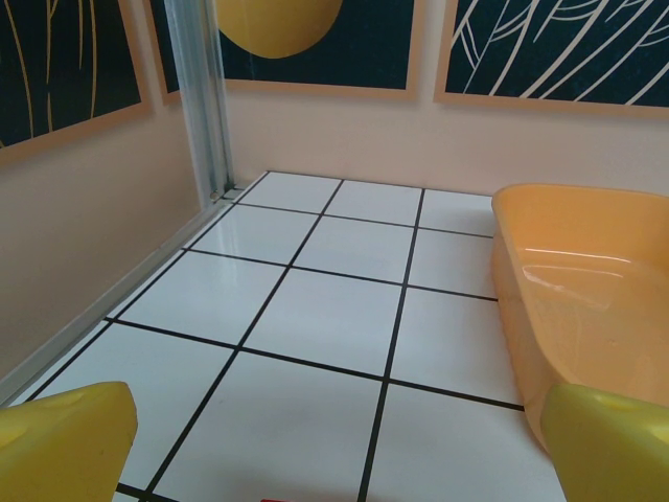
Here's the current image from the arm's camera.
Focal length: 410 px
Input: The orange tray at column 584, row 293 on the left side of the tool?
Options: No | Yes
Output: No
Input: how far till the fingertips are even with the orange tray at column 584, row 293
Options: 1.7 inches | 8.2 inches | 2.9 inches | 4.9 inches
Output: 8.2 inches
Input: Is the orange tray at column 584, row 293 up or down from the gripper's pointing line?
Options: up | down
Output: down
